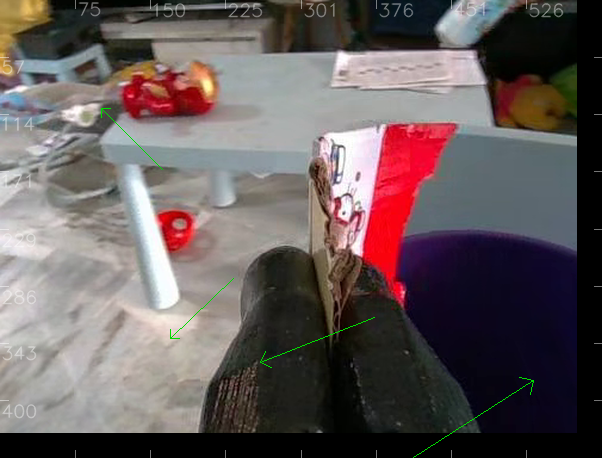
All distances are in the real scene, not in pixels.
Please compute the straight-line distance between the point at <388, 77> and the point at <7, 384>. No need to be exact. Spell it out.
Forty-three inches
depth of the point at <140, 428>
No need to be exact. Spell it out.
Thirty-seven inches
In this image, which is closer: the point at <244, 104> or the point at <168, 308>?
The point at <244, 104>
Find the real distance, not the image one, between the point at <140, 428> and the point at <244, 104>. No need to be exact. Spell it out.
Twenty-eight inches
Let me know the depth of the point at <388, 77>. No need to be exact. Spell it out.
Forty-two inches
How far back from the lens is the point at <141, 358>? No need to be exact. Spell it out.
Forty-three inches
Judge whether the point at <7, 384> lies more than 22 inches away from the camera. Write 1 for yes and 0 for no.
1
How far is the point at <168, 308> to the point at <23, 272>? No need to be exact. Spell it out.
Nineteen inches
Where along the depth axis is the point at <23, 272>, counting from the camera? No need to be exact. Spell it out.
Fifty-three inches
